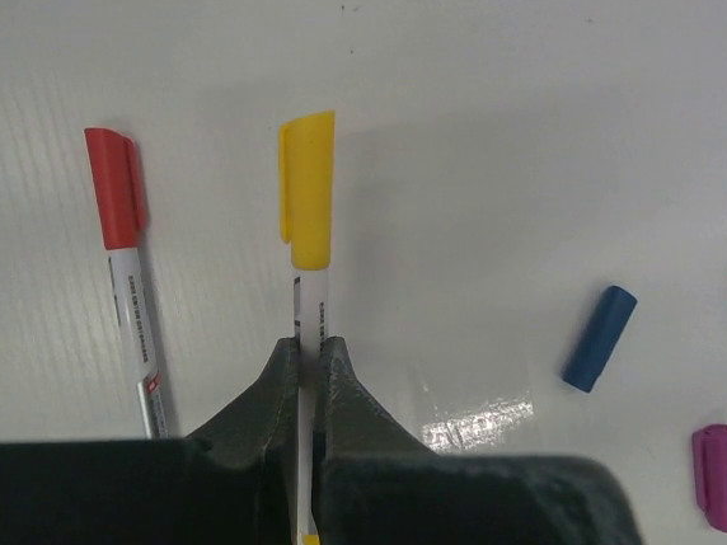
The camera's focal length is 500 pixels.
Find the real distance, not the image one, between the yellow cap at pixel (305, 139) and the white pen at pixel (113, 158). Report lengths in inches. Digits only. 3.2
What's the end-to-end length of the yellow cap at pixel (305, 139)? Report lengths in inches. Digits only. 1.6
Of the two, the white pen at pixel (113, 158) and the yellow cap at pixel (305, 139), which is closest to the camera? yellow cap
